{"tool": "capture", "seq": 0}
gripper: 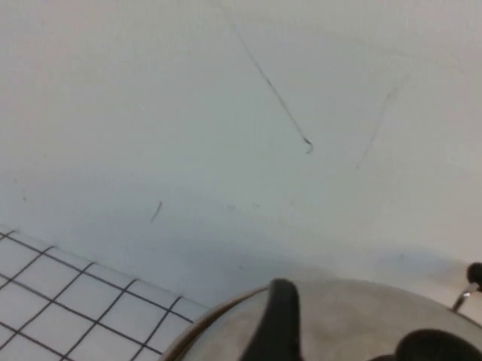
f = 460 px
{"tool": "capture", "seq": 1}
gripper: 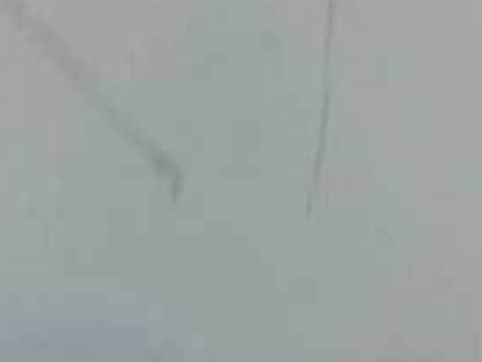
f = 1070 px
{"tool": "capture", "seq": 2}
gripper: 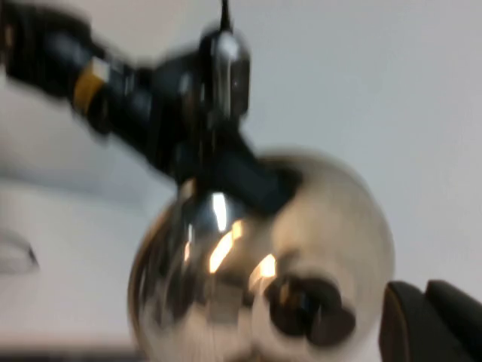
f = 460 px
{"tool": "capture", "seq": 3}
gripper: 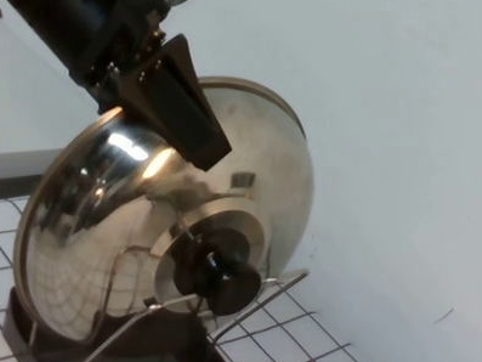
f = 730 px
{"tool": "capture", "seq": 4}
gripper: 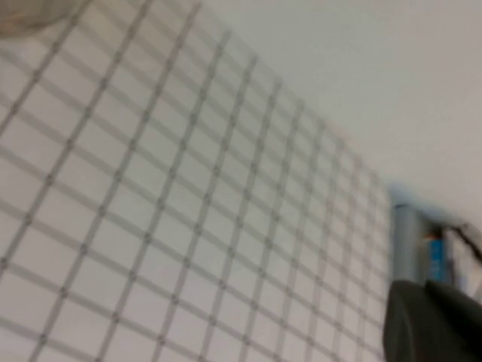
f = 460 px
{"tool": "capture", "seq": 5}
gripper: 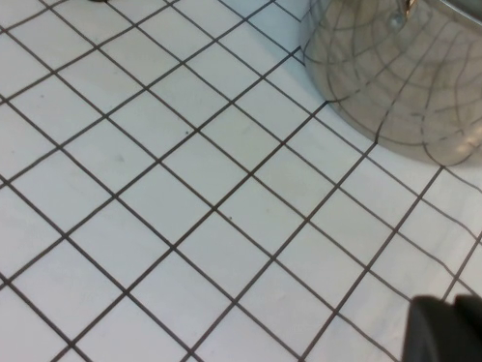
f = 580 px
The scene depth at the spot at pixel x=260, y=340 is 33.0 cm.
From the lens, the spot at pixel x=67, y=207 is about 34.0 cm away.
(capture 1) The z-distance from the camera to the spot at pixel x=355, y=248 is 27.3 cm.
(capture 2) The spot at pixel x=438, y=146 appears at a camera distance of 61.3 cm.
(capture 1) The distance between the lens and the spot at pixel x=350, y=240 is 27.2 cm.
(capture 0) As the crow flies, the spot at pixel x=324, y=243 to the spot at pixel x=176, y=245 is 14.3 cm.
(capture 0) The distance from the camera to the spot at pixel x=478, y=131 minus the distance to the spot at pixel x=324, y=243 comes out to -8.4 cm.
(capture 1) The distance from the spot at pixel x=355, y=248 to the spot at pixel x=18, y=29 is 10.0 cm.
